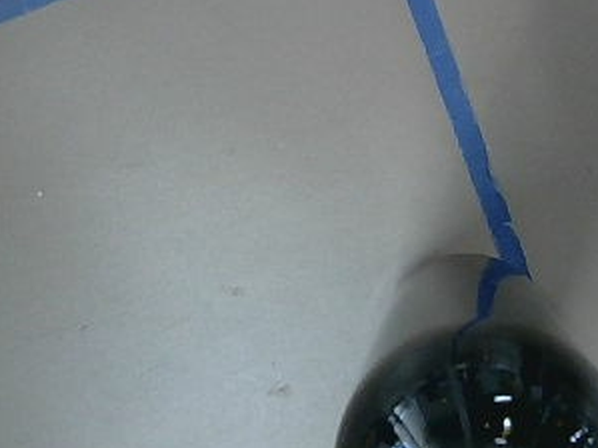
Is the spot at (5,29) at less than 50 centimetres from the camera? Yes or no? Yes.
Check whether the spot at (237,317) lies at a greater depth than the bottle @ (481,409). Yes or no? Yes.
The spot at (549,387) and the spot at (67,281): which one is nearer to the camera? spot at (549,387)
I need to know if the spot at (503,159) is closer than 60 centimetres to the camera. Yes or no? Yes.
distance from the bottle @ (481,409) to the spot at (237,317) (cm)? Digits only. 19.7
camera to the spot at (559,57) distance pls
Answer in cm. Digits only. 35.5
